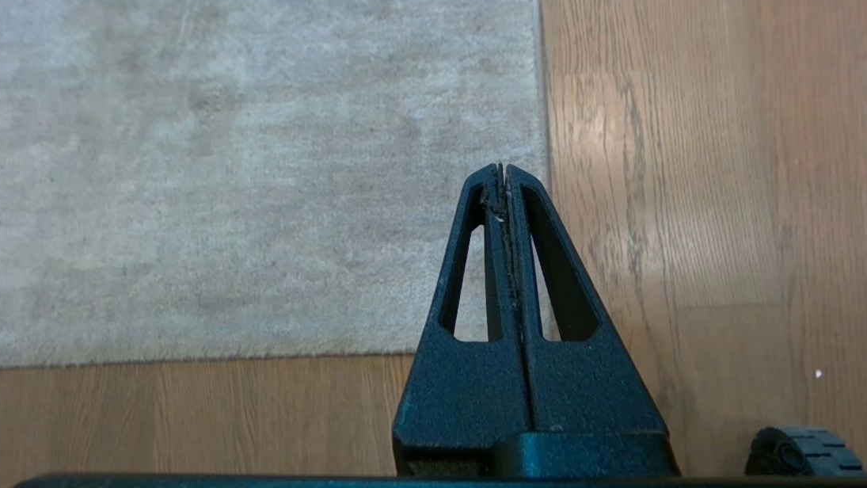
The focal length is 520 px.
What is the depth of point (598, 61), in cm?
66.3
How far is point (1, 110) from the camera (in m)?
0.683
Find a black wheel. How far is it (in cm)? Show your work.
Position in the image: (792, 451)
Endpoints: (750, 451), (853, 452)
Size in pixels = sqrt((853 - 750)^2 + (452 - 451)^2) = 103 px
True size ≈ 10.6 cm
Depth = focal length * true size / size in pixels = 520 * 10.6 / 103 = 53.5 cm
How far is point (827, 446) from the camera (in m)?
0.499
